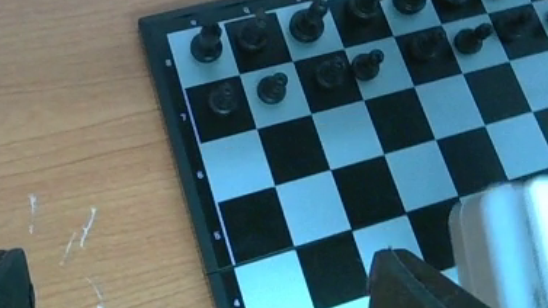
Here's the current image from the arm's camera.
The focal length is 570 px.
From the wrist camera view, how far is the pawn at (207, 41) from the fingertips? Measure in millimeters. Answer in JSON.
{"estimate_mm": 210}
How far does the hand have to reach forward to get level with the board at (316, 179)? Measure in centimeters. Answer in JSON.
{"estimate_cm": 17.8}
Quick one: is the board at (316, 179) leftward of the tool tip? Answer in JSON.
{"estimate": false}
